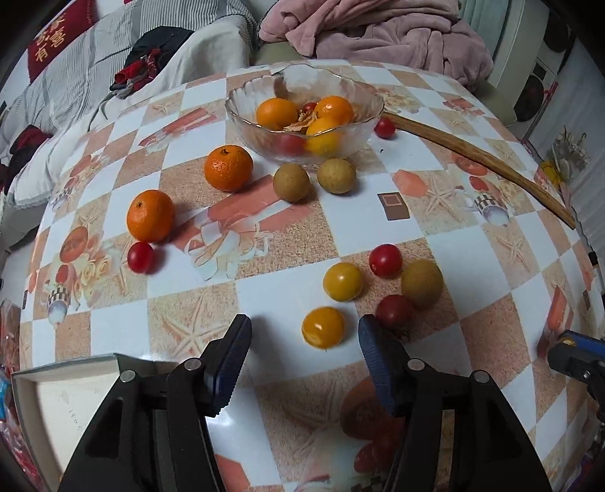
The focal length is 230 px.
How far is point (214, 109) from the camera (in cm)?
22.8
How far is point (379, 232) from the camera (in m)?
0.153
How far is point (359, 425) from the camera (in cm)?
10.1
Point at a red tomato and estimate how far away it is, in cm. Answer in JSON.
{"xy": [385, 260], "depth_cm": 12.7}
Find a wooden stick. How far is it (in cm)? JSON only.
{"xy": [416, 128], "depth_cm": 20.1}
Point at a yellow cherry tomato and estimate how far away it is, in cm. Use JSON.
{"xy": [324, 323], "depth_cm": 10.9}
